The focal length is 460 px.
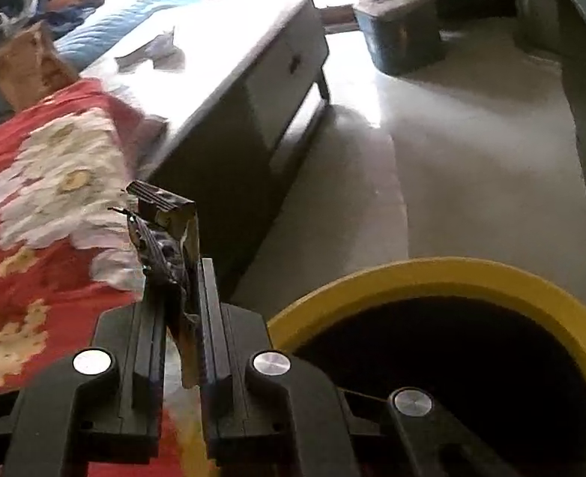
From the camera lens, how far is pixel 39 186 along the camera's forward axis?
415mm

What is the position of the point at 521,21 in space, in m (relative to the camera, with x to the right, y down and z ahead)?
(0.885, -0.720, 1.405)

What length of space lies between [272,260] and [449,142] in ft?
1.967

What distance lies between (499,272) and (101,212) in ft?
1.031

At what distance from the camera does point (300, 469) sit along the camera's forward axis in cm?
6.1

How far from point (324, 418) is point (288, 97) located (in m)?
1.197

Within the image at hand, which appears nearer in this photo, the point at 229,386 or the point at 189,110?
the point at 229,386

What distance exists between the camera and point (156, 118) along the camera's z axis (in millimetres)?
806

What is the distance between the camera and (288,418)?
0.237ft

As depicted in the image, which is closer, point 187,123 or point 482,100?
point 187,123

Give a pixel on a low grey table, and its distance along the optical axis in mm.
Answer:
(244, 71), 970 mm

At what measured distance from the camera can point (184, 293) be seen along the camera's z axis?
103 millimetres

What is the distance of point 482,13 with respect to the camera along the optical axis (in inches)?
64.75

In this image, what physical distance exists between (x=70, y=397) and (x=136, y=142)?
28.59 inches

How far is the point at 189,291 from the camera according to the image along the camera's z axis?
0.105m

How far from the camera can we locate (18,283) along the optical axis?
12.14 inches

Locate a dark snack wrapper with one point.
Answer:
[165,236]

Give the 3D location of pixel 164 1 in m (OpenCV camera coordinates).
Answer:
(-0.546, -1.057, 1.808)

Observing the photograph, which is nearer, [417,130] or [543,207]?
[543,207]
